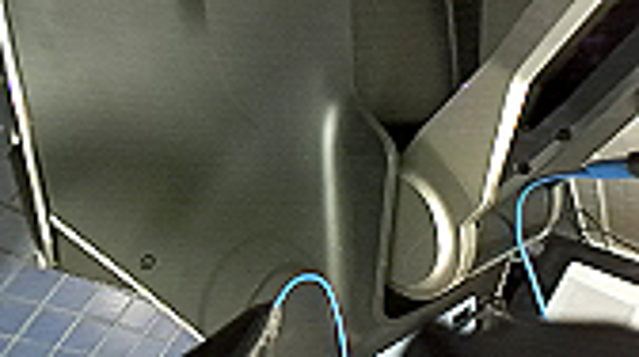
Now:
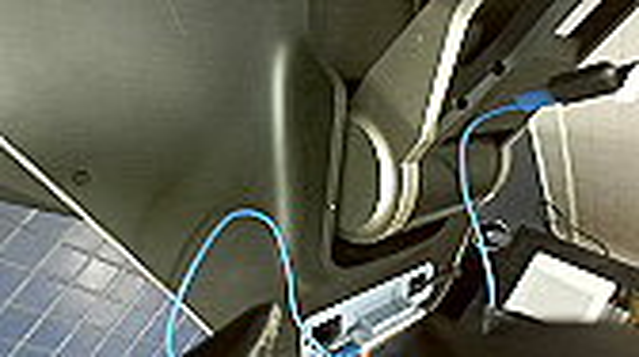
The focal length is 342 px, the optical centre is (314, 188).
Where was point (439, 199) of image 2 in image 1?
[492, 248]
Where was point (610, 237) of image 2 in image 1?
out of view
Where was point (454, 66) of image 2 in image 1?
[515, 130]
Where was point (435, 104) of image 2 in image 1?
[496, 168]
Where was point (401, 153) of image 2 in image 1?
[460, 216]
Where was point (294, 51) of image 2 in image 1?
[343, 111]
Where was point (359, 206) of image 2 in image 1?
[414, 265]
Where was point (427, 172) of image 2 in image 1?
[484, 228]
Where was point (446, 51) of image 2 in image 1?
[507, 116]
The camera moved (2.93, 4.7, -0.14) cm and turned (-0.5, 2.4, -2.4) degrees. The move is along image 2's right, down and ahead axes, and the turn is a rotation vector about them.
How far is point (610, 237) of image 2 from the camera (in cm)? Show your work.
In image 1: out of view, so can't triangulate
Depth ≈ 164.5 cm
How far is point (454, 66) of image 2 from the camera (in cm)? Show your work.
In image 1: (515, 130)
Lens distortion: small
Without the rotation = (515, 130) rotated by (0.5, -2.4, 2.4) degrees = (499, 136)
Parallax in y = 136 − 66 = 70 px
Pixels from centre = 136 − 188 = -52 px
Depth = (focal length × move down − pixels from centre × move ahead) / parallax = (342 × 4.7 − (-52) × (-0.14)) / 70 = (1607.4 − 7.28) / 70 = 1600.12 / 70 = 22.9 cm
